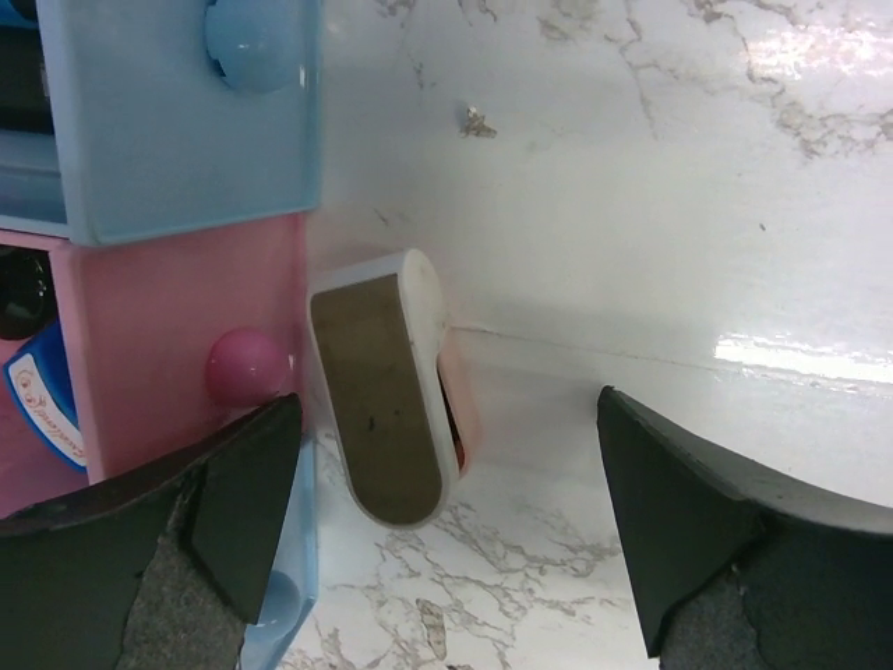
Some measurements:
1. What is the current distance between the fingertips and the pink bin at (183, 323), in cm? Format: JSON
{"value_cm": 6.9}
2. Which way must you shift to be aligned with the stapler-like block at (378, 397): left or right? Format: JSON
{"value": "left"}
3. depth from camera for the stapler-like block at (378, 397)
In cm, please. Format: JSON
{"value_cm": 12.7}
